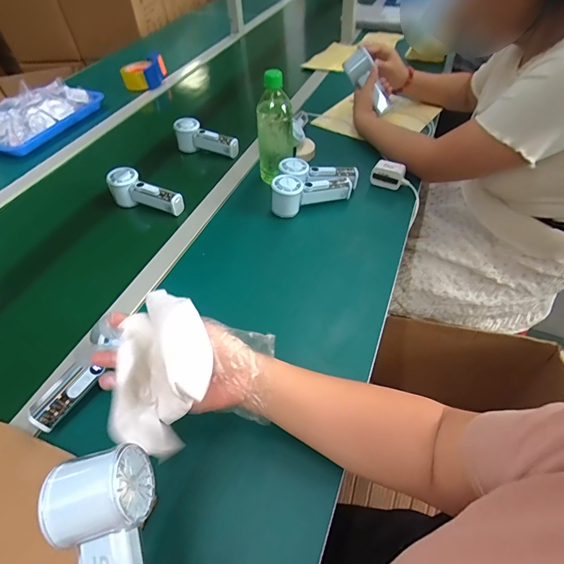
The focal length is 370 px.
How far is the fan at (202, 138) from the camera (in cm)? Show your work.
Edges: (175, 133), (238, 141)
Physical size ≈ 14.6 cm
Size in the image = sqrt((238 - 175)^2 + (141 - 133)^2) = 64 px
Distance from the camera = focal length * physical size / size in the image = 370 * 14.6 / 64 = 84.4 cm
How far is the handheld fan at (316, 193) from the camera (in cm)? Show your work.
Edges: (271, 191), (350, 196)
Physical size ≈ 14.8 cm
Size in the image = sqrt((350 - 271)^2 + (196 - 191)^2) = 79 px
Distance from the camera = focal length * physical size / size in the image = 370 * 14.8 / 79 = 69.3 cm
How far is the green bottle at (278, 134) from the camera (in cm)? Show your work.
Edges: (271, 68), (277, 174)
Physical size ≈ 20.1 cm
Size in the image = sqrt((277 - 271)^2 + (174 - 68)^2) = 106 px
Distance from the camera = focal length * physical size / size in the image = 370 * 20.1 / 106 = 70.2 cm
